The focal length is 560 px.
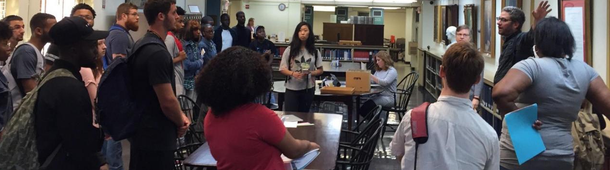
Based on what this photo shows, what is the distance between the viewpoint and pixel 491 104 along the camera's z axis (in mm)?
6467

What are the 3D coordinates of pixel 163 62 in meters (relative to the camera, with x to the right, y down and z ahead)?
(-0.68, -0.11, 2.69)

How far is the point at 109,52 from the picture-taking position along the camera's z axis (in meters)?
4.95

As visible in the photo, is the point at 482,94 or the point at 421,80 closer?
the point at 482,94

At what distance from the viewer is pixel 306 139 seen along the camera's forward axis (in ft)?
11.5

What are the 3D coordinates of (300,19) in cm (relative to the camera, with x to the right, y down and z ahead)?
(-14, -195, 1660)

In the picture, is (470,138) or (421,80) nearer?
(470,138)

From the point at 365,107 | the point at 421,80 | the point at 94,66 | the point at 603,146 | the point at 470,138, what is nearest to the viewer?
the point at 470,138

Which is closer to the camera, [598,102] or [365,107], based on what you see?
[598,102]

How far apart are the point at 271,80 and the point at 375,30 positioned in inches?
409

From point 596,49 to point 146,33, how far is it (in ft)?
11.7

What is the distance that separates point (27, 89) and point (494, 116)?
479 cm

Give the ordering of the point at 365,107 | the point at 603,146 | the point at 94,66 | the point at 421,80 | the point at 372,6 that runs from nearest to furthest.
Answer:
the point at 94,66 < the point at 603,146 < the point at 365,107 < the point at 421,80 < the point at 372,6

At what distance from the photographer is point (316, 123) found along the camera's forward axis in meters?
4.11

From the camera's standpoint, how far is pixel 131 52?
2.83 m

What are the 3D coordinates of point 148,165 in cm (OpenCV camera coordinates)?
(-78, 40, 276)

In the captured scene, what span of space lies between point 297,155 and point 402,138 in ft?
1.29

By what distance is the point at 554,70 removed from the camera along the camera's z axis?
2.41 metres

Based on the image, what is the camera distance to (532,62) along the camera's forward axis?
2.43 m

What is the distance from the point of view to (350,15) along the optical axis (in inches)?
918

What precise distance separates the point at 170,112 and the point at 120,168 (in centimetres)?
225

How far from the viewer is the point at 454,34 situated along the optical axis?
7131 millimetres

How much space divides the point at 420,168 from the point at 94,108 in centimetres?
182
